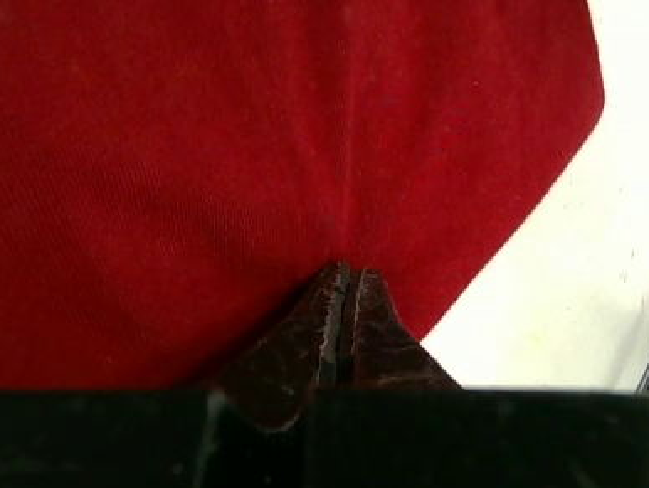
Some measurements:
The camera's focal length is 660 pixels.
the surface at [311, 291] vs the surface at [31, 219] nearer: The surface at [31, 219]
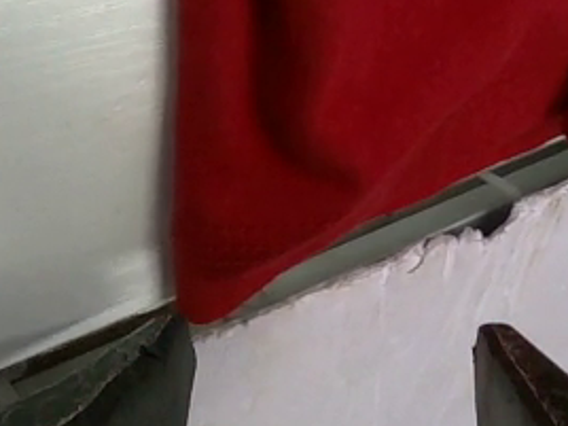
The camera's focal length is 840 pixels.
the surface at [469, 155] vs the surface at [151, 174] nearer: The surface at [151, 174]
